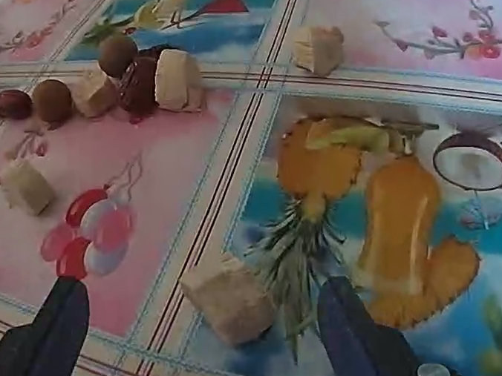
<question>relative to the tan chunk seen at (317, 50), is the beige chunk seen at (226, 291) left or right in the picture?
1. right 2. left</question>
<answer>2. left</answer>
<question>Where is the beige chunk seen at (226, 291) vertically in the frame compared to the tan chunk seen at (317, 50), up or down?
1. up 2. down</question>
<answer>2. down</answer>
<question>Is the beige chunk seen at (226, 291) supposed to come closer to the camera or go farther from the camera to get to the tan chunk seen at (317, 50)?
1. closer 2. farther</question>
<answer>2. farther</answer>
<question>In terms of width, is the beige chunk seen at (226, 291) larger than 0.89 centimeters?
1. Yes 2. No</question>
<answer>1. Yes</answer>
